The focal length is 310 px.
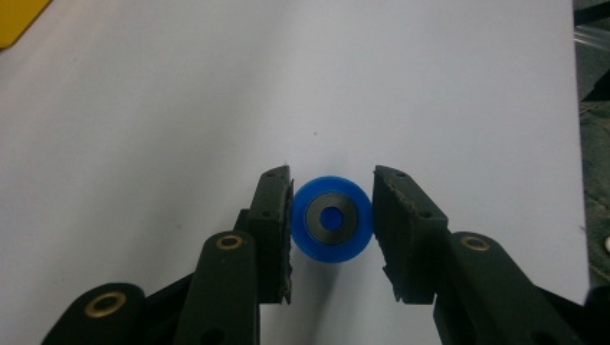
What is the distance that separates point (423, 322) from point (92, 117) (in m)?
0.17

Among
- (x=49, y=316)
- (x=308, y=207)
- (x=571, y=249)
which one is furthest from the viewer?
(x=571, y=249)

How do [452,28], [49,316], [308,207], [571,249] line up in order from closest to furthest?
1. [308,207]
2. [49,316]
3. [571,249]
4. [452,28]

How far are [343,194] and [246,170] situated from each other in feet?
0.21

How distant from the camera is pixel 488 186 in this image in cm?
14.8

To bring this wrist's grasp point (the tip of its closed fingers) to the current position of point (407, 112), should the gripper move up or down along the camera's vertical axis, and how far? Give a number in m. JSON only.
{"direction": "up", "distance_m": 0.038}

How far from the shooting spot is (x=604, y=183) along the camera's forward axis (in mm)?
216

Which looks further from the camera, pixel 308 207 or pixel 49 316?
pixel 49 316

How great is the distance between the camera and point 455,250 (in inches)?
2.63

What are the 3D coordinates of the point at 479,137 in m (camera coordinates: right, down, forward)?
(0.089, -0.018, 0.158)

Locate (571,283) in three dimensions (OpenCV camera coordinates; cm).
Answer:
(11.4, 4.8, 13.3)

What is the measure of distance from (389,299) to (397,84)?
0.355 ft

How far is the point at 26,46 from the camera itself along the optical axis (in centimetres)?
15.8

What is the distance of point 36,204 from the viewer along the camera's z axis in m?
0.13

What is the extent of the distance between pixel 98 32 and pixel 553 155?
0.24 m

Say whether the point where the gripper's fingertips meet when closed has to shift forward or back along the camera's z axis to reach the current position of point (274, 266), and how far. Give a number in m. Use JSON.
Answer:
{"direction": "back", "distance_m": 0.037}

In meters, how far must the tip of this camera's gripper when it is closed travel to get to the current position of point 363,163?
0.04

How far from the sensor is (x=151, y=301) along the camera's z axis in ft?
0.21

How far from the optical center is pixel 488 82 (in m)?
0.17

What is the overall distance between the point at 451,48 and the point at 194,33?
145 millimetres

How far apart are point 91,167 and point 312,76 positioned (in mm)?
113

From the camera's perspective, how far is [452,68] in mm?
174

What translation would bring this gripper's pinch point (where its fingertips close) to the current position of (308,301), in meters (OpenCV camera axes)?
(-0.008, 0.043, 0.009)

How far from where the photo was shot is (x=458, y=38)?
183 mm

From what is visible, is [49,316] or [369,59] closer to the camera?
[49,316]

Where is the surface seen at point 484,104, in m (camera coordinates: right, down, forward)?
(0.096, -0.037, 0.166)
